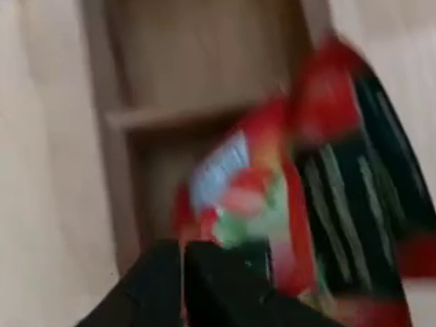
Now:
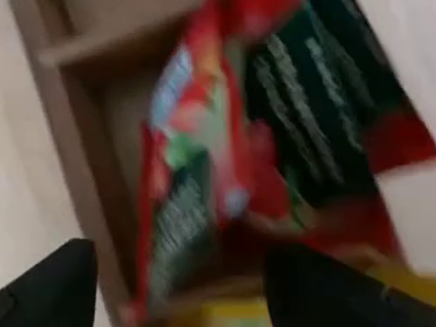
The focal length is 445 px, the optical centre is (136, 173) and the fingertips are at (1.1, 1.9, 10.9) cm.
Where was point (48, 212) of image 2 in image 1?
[74, 251]
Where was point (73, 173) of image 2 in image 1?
[123, 230]
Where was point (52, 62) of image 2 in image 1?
[119, 124]
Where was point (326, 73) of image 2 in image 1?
[371, 189]
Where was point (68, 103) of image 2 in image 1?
[127, 166]
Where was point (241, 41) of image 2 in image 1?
[296, 144]
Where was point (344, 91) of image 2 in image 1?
[384, 208]
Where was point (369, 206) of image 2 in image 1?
[392, 311]
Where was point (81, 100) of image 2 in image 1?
[135, 164]
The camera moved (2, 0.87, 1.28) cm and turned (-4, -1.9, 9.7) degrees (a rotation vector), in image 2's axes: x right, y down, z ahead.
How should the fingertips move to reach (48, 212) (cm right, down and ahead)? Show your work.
Same point in image 1: (74, 251)
Lens distortion: small
Corrected for the turn = (74, 251) rotated by (4, 1.9, -9.7) degrees = (101, 227)
Shift in x = 101 − 48 = 53 px
Pixels from centre = 101 − 136 = -35 px
Depth = (focal length × move right − pixels from centre × move ahead) / shift = (445 × 2 − (-35) × 1.28) / 53 = (890 − (-44.8)) / 53 = 934.8 / 53 = 17.6 cm
Right of the camera = (x − centre x) × depth / focal length = (48 − 136) × 17.6 / 445 = -3.5 cm
Down from the camera = (y − centre y) × depth / focal length = (212 − 173) × 17.6 / 445 = 1.5 cm
Offset = (right, down, depth) − fingertips = (-3.5, 1.5, 17.6) − (1.1, 1.9, 10.9) = (-4.6, -0.4, 6.7) cm
Between the fingers? no
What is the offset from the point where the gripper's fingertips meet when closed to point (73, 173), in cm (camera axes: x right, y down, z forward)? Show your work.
Same point in image 1: (123, 230)
Lens distortion: small
Corrected for the turn = (123, 230) rotated by (4, 1.9, -9.7) degrees = (145, 199)
Shift in x = 145 − 73 = 72 px
Pixels from centre = 145 − 136 = 9 px
Depth = (focal length × move right − pixels from centre × move ahead) / shift = (445 × 2 − 9 × 1.28) / 72 = (890 − 11.52) / 72 = 878.48 / 72 = 12.2 cm
Right of the camera = (x − centre x) × depth / focal length = (73 − 136) × 12.2 / 445 = -1.7 cm
Down from the camera = (y − centre y) × depth / focal length = (173 − 173) × 12.2 / 445 = 0.0 cm
Offset = (right, down, depth) − fingertips = (-1.7, 0.0, 12.2) − (1.1, 1.9, 10.9) = (-2.8, -1.9, 1.3) cm
Between the fingers? no
